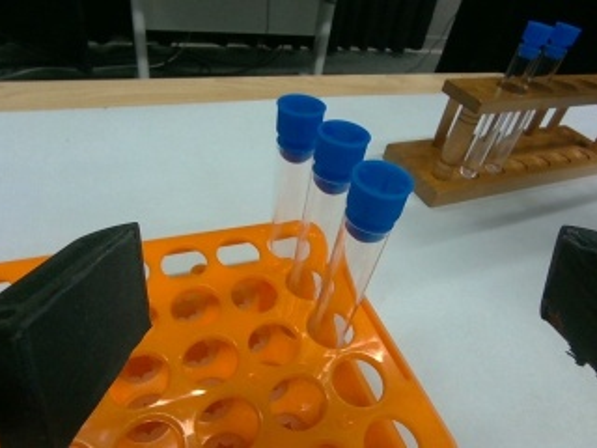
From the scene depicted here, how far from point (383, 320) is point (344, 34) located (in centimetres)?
243.0

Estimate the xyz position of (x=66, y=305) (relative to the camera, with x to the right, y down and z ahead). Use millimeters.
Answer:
(-35, 12, 62)

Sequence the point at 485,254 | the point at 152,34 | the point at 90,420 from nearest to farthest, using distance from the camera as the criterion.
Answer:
1. the point at 90,420
2. the point at 485,254
3. the point at 152,34

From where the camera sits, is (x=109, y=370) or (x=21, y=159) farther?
(x=21, y=159)

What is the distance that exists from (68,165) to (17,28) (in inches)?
65.83

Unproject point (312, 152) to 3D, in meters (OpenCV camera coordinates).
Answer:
(0.005, -0.025, 0.142)

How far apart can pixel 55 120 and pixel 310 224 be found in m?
0.27

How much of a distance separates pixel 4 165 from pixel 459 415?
0.30 m

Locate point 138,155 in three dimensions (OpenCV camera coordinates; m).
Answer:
(-0.115, -0.049, 0.295)

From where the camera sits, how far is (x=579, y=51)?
3.401 feet

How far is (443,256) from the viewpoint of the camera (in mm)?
264

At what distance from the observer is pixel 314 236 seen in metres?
0.15

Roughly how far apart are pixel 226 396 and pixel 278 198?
73 millimetres

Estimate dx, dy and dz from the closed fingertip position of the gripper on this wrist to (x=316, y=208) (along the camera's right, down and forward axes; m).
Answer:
(-0.006, -0.013, 0.025)

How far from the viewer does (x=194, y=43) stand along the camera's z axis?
6.739 feet

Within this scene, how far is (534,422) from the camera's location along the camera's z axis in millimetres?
187

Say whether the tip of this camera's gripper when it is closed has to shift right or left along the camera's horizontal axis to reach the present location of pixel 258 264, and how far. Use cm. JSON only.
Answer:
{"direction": "left", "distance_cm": 2.8}

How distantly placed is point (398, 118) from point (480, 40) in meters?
1.20

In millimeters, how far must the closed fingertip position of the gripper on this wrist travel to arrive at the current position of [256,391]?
55

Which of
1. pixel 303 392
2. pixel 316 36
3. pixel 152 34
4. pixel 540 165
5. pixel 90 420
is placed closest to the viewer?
pixel 90 420

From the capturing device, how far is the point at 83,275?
0.219 ft

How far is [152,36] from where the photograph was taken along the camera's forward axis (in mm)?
1943

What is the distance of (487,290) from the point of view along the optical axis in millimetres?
247

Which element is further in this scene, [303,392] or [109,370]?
[303,392]

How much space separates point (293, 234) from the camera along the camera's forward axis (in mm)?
173

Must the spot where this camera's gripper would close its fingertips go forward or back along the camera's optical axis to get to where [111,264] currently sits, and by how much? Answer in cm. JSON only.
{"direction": "back", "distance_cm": 3.9}

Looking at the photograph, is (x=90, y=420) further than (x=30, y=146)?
No
